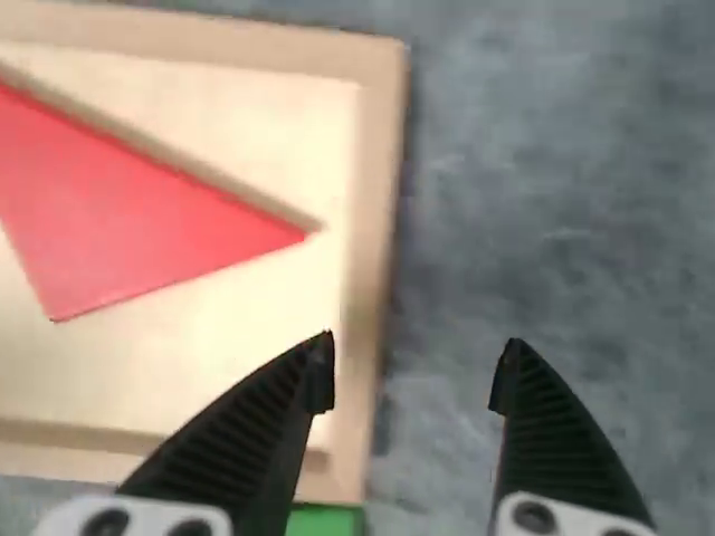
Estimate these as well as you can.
- how far away is pixel x=85, y=442 from the camera in this shot
A rough figure will do. Write numbers in words.
- one hundred sixty millimetres
- What depth does the camera see pixel x=493, y=230 at? A rough figure will do. Write numbers in words.
- one hundred forty millimetres
- How far does pixel x=200, y=113 lie from the point of view of this shot? A rough figure will do. Write numbers in words.
- one hundred thirty-two millimetres
